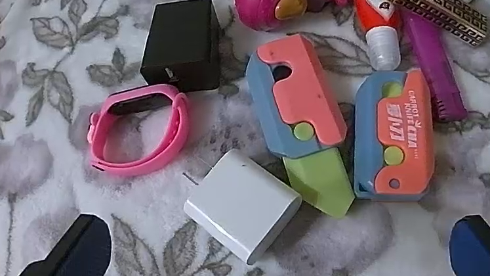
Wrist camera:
From the camera's view, relative to the white charger @ (242, 213), the pink wristband is on the left.
The displacement taking the black charger @ (183, 54) to the gold patterned bar @ (437, 3), expressed in the camera's left/right, up/down and forward/back, is 152 mm right, 34 mm up and 7 mm forward.
In this photo, the way the pink wristband must go, left or right, to reach the purple comb is right.
Sliding the pink wristband over to the black charger @ (183, 54) would move it in the image in this vertical direction: up.
The answer for where the black charger @ (183, 54) is vertically in the image relative to the white charger @ (242, 213) is up.
Toward the gold patterned bar, the purple comb must move in the image in this vertical direction: up.
